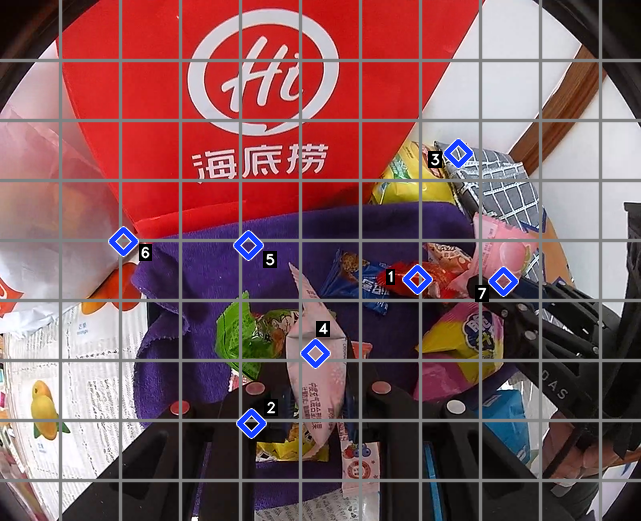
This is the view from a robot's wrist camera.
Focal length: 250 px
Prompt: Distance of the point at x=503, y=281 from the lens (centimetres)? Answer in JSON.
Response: {"estimate_cm": 13.7}

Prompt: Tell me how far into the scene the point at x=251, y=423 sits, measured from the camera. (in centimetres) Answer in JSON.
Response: {"estimate_cm": 6.4}

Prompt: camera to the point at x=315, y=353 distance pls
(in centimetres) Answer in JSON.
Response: {"estimate_cm": 8.6}

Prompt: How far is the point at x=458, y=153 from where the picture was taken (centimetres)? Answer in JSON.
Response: {"estimate_cm": 27.8}

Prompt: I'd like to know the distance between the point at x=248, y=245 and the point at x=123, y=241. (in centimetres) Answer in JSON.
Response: {"estimate_cm": 12.8}

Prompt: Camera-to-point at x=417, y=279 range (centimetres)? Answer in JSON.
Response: {"estimate_cm": 18.9}

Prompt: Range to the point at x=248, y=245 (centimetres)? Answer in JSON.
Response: {"estimate_cm": 20.2}

